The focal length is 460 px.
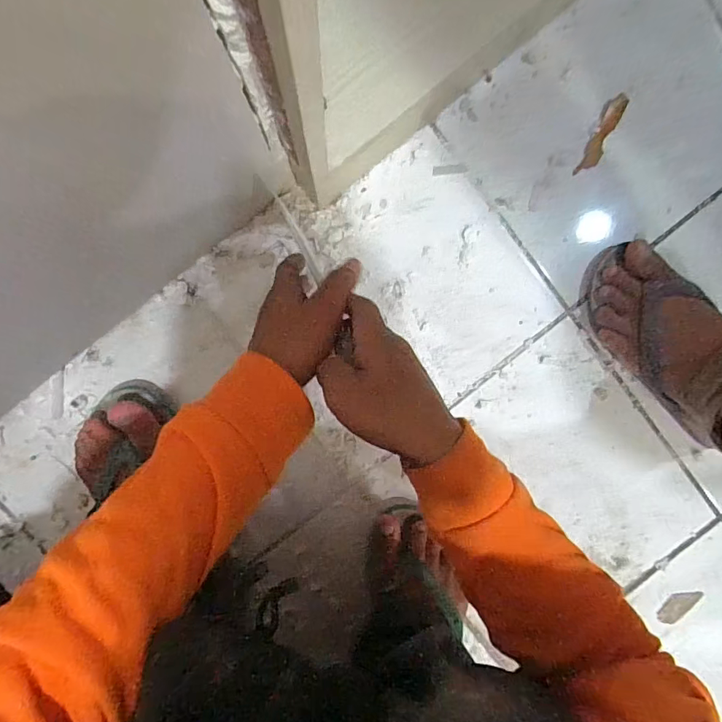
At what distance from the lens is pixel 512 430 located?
514 mm

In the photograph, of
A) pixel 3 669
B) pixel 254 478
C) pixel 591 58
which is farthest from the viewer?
pixel 591 58

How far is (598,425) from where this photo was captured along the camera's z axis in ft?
1.699

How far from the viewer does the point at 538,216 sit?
0.492 metres

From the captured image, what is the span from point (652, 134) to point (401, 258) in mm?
291

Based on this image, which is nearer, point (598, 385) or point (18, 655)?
point (18, 655)

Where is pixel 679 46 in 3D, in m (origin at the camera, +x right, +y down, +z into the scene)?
(0.332, -0.328, 0.485)

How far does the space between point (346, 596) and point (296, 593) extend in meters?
0.054

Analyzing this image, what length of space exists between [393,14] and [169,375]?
0.391 meters

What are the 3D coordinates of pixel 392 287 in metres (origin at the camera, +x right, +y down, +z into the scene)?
(0.033, -0.078, 0.492)

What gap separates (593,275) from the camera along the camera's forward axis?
1.604 ft

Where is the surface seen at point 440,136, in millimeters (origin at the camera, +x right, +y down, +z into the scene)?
(82, -231, 478)

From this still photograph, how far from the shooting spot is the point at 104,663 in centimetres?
21.6

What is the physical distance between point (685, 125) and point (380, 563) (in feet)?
1.825

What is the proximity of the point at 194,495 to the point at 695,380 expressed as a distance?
483 mm

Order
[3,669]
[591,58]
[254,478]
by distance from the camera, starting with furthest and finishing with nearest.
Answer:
[591,58]
[254,478]
[3,669]

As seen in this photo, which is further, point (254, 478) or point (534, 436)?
point (534, 436)

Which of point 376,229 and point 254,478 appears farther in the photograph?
point 376,229

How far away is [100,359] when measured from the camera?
487mm

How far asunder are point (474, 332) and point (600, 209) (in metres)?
0.181

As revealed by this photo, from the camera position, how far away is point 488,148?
1.575 feet

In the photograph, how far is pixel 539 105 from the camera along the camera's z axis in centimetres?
47.8

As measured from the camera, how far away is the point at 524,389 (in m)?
0.506
